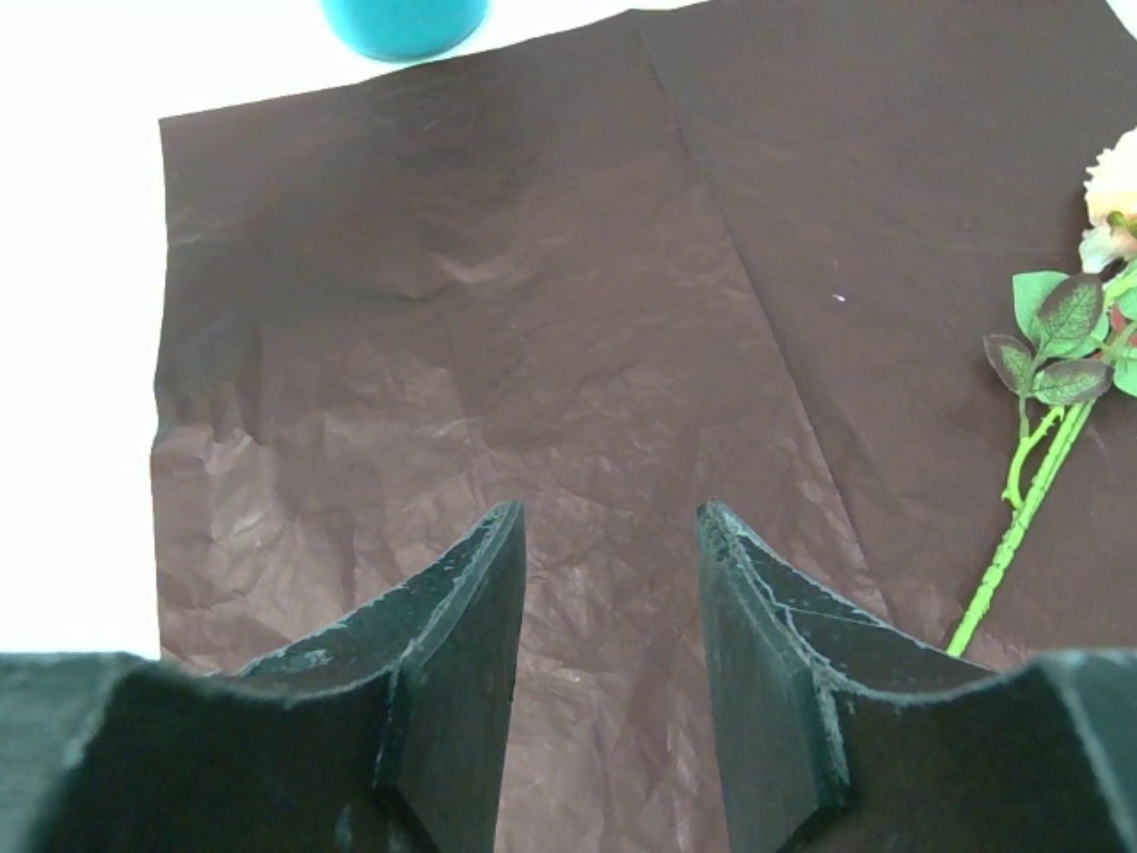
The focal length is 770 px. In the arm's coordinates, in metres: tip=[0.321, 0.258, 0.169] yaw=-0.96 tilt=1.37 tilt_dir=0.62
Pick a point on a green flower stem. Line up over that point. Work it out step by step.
Green flower stem: pixel (1077, 413)
Going straight down, the gripper lands at: (629, 666)
Gap right in the image ≈ 0.180 m
Gap up in the image ≈ 0.092 m
Image right, in the arm's axes = (cos(yaw), sin(yaw)) = (cos(-0.96), sin(-0.96)) = (0.574, -0.819)
Image up, in the arm's axes = (-sin(yaw), cos(yaw)) = (0.819, 0.574)
Move = gap right × image right + gap up × image up = 0.180 × (0.574, -0.819) + 0.092 × (0.819, 0.574) = (0.179, -0.095) m
New position = tip + move = (0.321, 0.258) + (0.179, -0.095) = (0.500, 0.163) m
Distance to move = √(0.179² + (-0.095)²) = 0.203 m
Lined up already (within 0.02 m)? 0.203 ≥ 0.02, so no
